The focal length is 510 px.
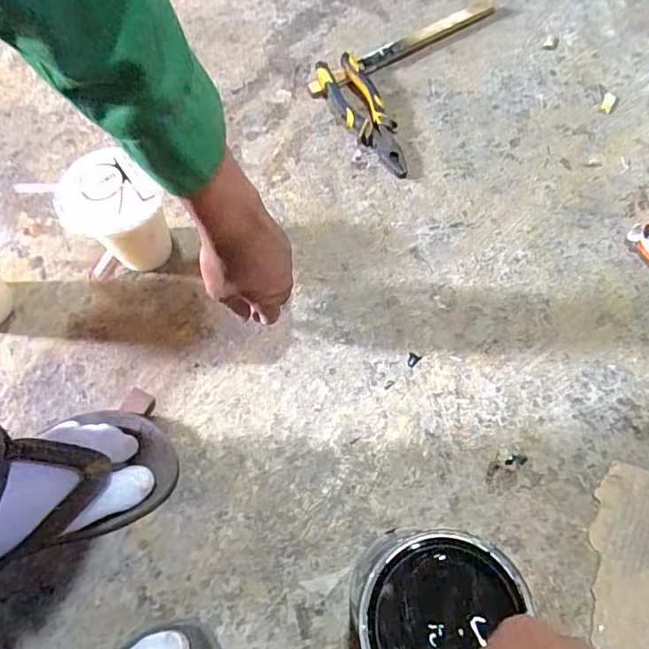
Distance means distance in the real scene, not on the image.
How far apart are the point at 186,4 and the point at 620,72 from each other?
0.586 metres

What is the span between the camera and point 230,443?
18.81 inches

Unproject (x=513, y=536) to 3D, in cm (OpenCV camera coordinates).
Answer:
(16.9, 18.9, 45.0)

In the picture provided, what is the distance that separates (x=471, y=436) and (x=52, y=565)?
385 mm

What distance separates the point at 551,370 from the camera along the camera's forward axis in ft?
1.663

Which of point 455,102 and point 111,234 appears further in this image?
point 455,102

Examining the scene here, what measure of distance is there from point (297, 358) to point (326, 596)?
213mm

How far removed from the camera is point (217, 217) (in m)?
0.351

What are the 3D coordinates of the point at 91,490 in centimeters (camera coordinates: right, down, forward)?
(-18.7, 13.3, 41.6)

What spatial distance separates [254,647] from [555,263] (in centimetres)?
47.4

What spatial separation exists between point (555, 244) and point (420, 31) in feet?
1.139

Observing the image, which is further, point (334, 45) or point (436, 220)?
point (334, 45)

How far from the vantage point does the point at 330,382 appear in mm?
501

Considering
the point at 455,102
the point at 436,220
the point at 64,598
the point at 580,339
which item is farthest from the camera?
the point at 455,102

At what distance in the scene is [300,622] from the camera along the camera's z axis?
0.423m

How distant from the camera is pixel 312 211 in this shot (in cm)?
57.8

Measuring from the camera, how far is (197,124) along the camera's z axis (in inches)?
11.88

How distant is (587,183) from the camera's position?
0.601 metres

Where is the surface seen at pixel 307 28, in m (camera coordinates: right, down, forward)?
(-0.023, -0.394, 0.687)

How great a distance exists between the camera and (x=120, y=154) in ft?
1.525

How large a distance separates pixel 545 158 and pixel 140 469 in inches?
21.94

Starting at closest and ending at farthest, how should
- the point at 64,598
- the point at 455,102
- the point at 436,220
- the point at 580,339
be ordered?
1. the point at 64,598
2. the point at 580,339
3. the point at 436,220
4. the point at 455,102

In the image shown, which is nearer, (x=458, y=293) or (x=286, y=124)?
(x=458, y=293)
